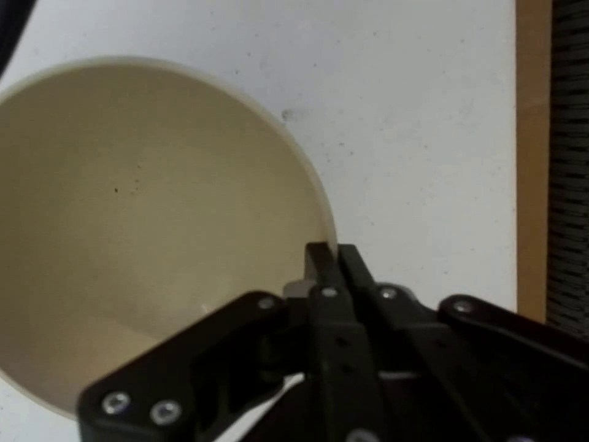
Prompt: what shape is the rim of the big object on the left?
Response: Its rim is round, like a circle partly cut off by the frame.

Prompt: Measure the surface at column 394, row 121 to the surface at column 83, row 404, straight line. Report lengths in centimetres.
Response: 19 cm

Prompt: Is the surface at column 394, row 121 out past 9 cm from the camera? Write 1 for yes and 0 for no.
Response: 1

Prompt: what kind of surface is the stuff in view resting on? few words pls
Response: a white, speckled flat surface

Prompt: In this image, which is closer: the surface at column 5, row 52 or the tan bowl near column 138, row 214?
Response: The surface at column 5, row 52

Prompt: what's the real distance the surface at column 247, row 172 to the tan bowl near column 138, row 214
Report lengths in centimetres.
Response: 6 cm

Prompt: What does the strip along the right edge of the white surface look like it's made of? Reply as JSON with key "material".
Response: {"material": "wood or cardboard"}

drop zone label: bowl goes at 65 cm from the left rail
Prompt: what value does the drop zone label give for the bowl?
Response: The label puts the bowl at 65 cm from the left rail.

